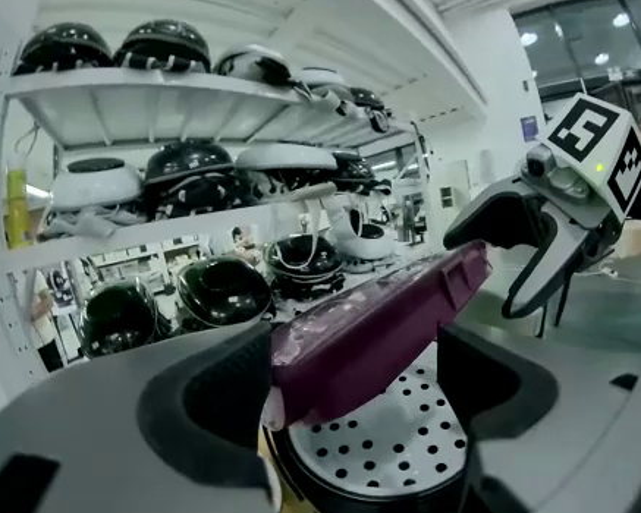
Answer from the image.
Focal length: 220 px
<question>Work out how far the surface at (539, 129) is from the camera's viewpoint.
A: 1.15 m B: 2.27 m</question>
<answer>B</answer>
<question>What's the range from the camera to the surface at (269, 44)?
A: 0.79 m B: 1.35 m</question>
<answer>B</answer>
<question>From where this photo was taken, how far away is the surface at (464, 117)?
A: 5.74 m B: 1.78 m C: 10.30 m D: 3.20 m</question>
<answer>D</answer>
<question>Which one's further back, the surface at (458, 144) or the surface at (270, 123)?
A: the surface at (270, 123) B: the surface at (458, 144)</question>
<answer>B</answer>
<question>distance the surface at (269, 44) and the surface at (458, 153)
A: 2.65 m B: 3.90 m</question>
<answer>B</answer>
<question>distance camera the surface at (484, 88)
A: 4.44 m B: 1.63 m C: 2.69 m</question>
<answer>C</answer>
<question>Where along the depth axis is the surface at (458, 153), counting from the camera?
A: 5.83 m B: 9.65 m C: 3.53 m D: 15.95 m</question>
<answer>C</answer>
